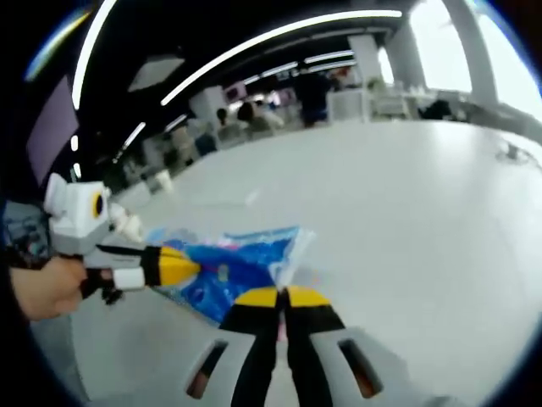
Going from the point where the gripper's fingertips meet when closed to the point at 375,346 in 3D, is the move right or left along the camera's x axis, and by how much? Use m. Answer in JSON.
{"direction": "right", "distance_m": 0.024}

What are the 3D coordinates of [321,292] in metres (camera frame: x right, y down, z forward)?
(0.042, 0.084, 0.161)

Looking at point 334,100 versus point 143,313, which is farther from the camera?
point 334,100

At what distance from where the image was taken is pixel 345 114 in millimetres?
1627

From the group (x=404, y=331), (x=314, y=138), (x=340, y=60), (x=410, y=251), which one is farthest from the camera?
(x=340, y=60)

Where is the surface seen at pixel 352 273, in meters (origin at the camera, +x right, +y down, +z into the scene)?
(0.076, 0.069, 0.166)

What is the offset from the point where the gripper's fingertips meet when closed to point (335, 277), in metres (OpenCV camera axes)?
(0.047, 0.018, 0.042)

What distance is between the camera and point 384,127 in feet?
1.798

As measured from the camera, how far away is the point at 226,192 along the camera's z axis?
0.443 m

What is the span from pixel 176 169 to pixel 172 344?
570.2 cm

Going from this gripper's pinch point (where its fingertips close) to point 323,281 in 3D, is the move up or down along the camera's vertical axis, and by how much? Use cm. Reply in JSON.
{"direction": "down", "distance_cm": 2.1}

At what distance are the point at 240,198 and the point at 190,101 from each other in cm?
596.2

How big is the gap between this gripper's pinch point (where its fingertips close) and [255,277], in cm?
3.0

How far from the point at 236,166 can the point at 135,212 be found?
58.3 centimetres

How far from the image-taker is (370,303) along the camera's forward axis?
0.132 m

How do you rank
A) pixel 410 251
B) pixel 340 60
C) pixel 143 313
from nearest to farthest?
pixel 410 251, pixel 143 313, pixel 340 60

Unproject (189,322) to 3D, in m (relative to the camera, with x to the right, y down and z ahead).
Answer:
(-0.107, 0.138, 0.162)

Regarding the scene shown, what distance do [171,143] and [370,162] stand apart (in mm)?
5994

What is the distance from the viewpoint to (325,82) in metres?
1.949

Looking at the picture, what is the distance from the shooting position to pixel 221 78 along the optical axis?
4.222 m

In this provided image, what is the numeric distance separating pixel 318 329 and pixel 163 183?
895 mm

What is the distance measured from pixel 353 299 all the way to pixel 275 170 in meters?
0.377

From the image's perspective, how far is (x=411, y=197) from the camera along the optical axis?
8.79 inches

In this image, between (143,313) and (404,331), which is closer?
(404,331)

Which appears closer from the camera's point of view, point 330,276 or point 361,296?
point 361,296

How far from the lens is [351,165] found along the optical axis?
364 mm

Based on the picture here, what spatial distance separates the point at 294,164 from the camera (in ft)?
1.511
